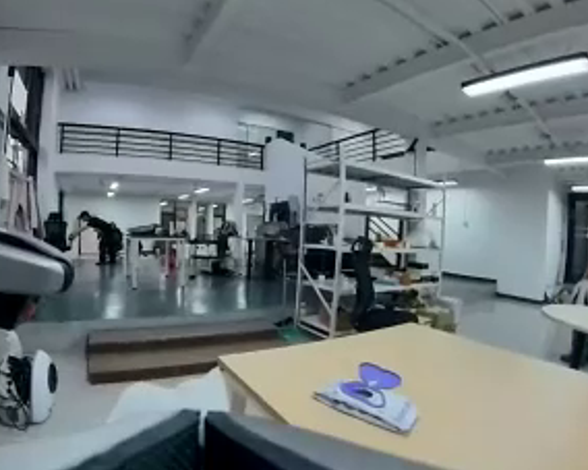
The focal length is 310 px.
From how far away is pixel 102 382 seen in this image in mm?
1872

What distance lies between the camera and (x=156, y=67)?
2.574 meters

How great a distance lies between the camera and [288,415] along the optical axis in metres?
0.653

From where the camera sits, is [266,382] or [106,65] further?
[106,65]

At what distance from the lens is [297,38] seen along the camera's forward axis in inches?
108.27

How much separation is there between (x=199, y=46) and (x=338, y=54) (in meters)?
1.416

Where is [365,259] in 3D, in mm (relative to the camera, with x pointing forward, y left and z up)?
(2976, -668, -226)

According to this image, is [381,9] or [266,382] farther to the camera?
[381,9]

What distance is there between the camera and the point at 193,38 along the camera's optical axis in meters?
2.492

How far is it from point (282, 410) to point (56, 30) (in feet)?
10.865

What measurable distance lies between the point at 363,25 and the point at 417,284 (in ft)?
9.714

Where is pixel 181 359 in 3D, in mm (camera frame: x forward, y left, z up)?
(2344, 901, -1043)

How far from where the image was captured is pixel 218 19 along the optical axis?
207.1 centimetres

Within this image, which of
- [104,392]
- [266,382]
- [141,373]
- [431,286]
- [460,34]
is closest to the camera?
[266,382]

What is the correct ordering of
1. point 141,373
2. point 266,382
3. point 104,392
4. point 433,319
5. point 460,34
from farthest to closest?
1. point 433,319
2. point 460,34
3. point 141,373
4. point 104,392
5. point 266,382

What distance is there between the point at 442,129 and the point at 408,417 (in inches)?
204.79

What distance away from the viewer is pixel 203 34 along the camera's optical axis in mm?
2279

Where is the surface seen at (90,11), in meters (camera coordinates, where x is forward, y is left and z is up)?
(1.887, 1.526, 1.900)

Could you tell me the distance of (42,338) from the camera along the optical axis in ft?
7.147

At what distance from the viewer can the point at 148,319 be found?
2.743m

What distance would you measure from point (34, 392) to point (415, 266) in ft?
14.282

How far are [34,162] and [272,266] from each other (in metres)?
5.147
